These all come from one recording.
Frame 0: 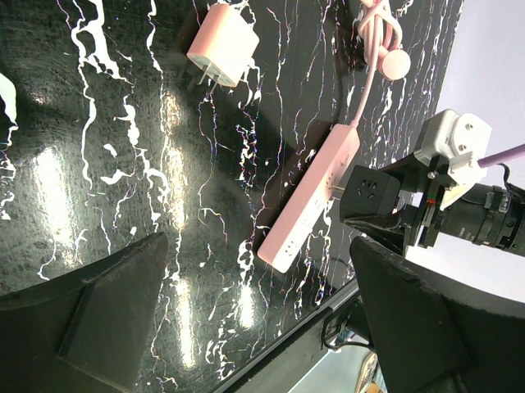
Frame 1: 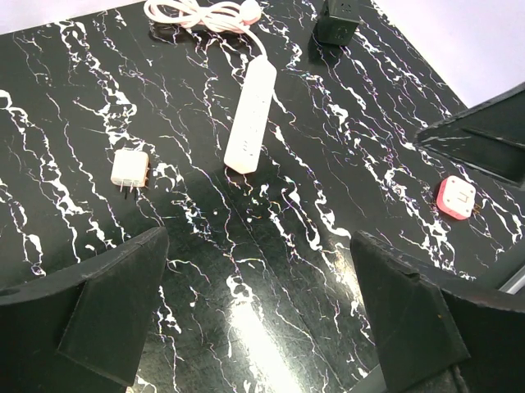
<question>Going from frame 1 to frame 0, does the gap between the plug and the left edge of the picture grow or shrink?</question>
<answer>grow</answer>
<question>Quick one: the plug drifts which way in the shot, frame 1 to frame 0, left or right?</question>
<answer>right</answer>
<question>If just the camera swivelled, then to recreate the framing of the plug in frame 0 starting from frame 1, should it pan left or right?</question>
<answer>left</answer>
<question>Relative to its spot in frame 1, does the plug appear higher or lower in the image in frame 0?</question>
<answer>higher</answer>
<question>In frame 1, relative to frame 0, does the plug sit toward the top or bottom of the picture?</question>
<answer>bottom</answer>
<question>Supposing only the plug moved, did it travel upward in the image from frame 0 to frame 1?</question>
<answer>no</answer>
